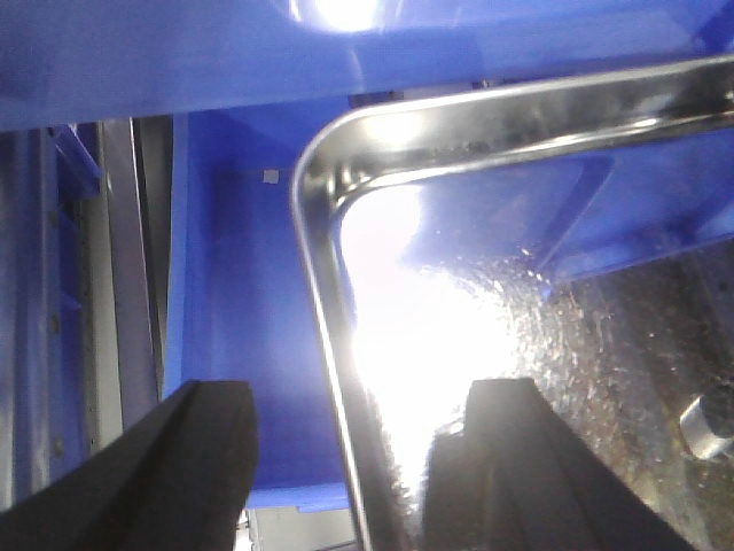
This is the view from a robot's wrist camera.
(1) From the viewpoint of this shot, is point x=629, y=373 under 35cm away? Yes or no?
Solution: Yes
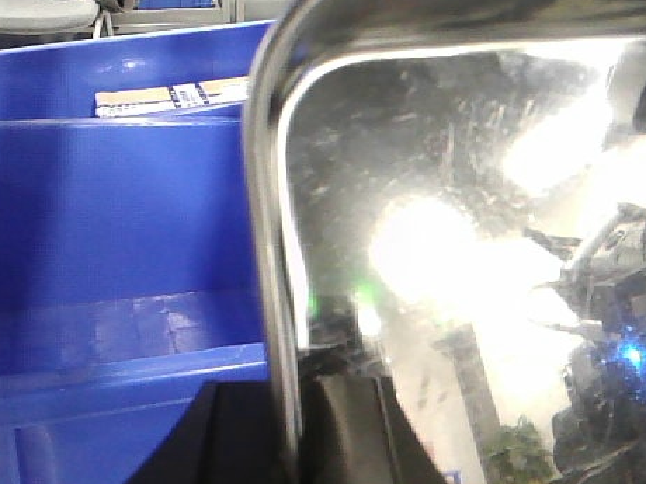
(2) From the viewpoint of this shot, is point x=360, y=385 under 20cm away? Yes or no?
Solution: Yes
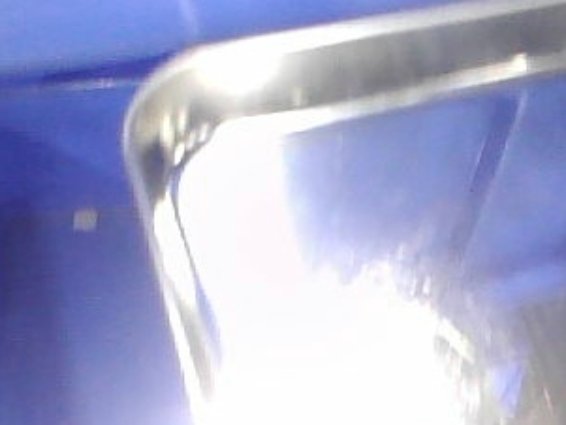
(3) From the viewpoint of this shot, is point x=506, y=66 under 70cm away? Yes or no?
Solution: Yes
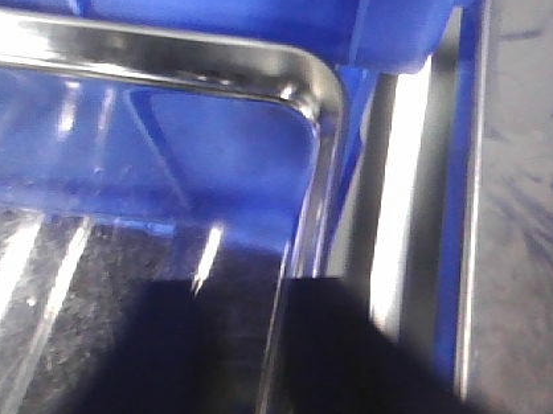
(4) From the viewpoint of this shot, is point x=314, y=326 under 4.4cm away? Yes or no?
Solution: No
